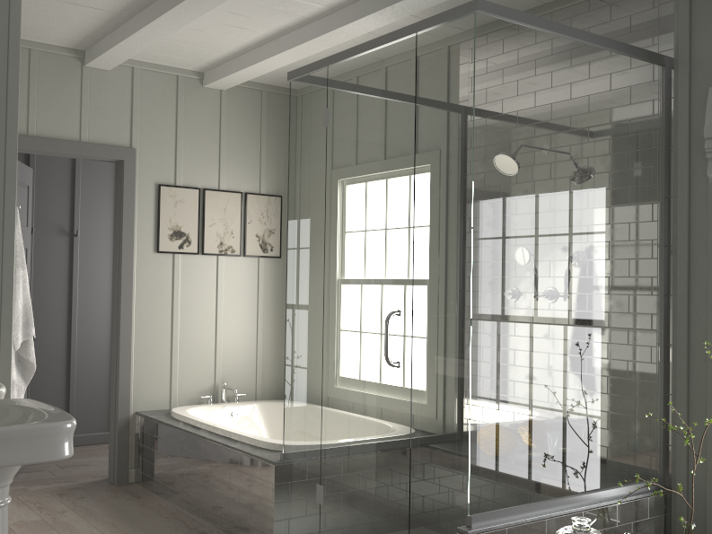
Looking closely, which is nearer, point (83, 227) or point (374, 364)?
point (374, 364)

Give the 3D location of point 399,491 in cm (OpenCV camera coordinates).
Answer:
(17, 89, 317)

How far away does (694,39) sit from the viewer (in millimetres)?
3589

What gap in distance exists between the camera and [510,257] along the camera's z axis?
304 centimetres

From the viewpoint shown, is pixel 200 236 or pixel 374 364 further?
pixel 200 236

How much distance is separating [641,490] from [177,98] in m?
3.67

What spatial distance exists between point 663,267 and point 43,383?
14.9 feet

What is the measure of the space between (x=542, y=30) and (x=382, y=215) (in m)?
0.94

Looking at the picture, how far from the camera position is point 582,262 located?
3.31 m

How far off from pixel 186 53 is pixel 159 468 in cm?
261

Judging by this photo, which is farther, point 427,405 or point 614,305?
point 614,305

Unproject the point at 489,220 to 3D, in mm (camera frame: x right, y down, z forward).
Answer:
(486, -171, 2974)

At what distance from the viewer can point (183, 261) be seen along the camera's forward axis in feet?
17.5

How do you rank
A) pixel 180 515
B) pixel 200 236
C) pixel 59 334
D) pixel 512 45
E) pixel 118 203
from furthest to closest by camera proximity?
pixel 59 334 → pixel 200 236 → pixel 118 203 → pixel 180 515 → pixel 512 45

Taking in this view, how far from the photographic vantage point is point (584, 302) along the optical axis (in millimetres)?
3315

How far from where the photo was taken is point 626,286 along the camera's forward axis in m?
3.49

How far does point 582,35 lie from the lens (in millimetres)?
3295

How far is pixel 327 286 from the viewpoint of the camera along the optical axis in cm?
359

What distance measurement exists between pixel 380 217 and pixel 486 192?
20.5 inches

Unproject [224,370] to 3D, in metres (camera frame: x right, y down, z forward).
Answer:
(-0.93, 0.73, 5.52)

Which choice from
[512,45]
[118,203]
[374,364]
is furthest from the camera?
[118,203]

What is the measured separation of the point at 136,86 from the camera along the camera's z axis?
512 centimetres

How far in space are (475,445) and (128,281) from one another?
2.92 m
